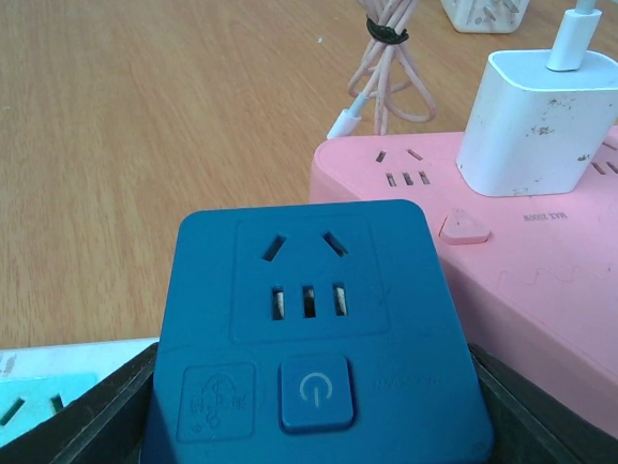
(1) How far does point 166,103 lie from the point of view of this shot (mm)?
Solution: The z-distance from the camera to point 166,103 is 278 mm.
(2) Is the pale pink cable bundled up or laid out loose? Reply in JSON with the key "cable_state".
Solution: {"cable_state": "bundled up"}
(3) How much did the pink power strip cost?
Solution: The photo doesn't show what the pink power strip cost, so I can't tell.
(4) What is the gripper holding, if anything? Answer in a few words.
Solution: A dark blue power socket block
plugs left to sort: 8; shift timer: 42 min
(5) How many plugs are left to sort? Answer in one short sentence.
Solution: There are 8 plugs left to sort.
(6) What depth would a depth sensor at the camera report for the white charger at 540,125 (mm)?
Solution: The camera sees the white charger at 540,125 at a depth of 125 mm.
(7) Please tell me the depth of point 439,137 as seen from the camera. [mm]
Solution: The camera's distance to point 439,137 comes out to 170 mm.
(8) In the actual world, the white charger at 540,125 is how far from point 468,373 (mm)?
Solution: The distance from the white charger at 540,125 to point 468,373 is 86 mm.
